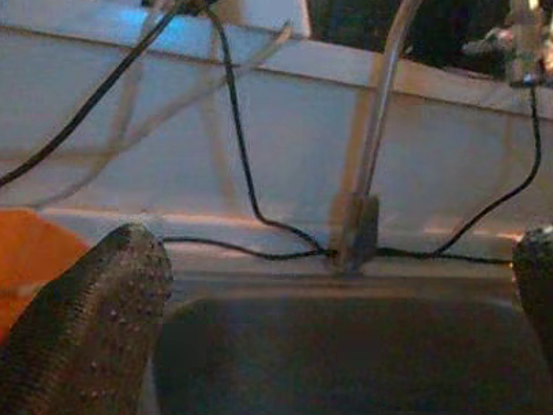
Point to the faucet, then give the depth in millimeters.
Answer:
[391, 62], 546 millimeters

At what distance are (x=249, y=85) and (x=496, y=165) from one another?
1.118ft

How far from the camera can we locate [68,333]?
0.225 feet

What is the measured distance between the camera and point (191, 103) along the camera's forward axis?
539 mm

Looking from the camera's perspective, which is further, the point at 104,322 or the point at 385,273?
the point at 385,273

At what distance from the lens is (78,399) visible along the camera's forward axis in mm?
68

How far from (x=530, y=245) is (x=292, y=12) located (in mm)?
467

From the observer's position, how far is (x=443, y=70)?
61.3 cm

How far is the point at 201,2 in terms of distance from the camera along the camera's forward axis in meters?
0.528

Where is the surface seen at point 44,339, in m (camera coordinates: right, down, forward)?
(-0.028, 0.016, 0.068)

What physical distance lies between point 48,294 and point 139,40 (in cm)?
45.6

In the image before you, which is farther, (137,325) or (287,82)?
(287,82)

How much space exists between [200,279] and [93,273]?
45.8 cm

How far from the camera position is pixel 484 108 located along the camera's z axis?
0.653 meters

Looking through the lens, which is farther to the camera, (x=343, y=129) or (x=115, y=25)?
(x=343, y=129)

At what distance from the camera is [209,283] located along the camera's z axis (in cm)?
52.6

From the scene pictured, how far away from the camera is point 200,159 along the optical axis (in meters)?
0.563

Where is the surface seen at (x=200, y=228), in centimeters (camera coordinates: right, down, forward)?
(-8.0, 2.3, 58.6)
